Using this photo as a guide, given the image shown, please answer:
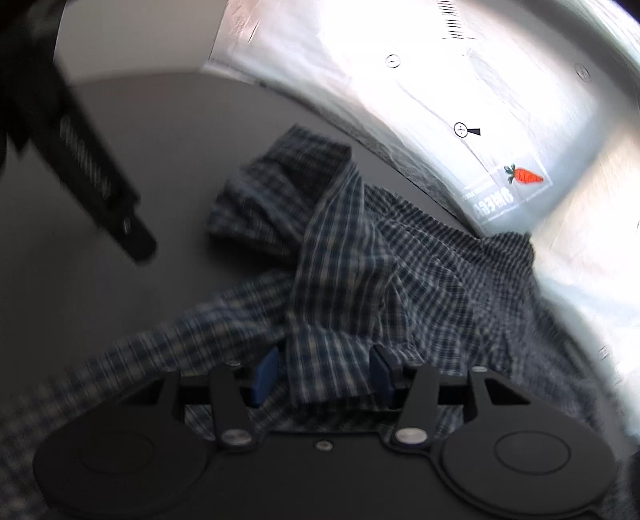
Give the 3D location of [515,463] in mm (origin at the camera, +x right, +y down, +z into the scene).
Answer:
(37, 36, 41)

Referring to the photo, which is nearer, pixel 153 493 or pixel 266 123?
pixel 153 493

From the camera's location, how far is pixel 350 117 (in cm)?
57.9

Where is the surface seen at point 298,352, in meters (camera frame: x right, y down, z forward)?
(-0.016, 0.040, 0.159)

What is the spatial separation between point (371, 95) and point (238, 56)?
36.2 centimetres

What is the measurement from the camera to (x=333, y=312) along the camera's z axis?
0.616 feet

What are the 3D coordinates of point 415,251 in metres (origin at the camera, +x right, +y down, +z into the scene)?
(0.099, -0.032, 0.320)

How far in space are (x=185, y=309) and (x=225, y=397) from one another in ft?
0.361

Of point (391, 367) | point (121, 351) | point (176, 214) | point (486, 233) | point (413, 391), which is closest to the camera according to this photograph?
point (413, 391)

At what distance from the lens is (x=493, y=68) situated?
365 mm

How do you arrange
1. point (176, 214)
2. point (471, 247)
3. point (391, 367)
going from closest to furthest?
point (391, 367) → point (176, 214) → point (471, 247)

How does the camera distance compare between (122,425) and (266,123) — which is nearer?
(122,425)

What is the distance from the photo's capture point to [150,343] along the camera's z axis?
13.6 cm

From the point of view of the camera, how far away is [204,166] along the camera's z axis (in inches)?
10.58

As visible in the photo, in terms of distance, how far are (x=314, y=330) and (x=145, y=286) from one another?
0.108 metres

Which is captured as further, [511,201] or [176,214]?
[511,201]

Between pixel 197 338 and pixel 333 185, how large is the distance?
143 mm

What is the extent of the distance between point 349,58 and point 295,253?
0.560 meters

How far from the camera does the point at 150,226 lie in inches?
7.46

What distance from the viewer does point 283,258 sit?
0.214 metres

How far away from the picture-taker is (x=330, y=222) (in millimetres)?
209

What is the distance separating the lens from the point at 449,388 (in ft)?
0.277

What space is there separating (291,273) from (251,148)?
0.212 metres
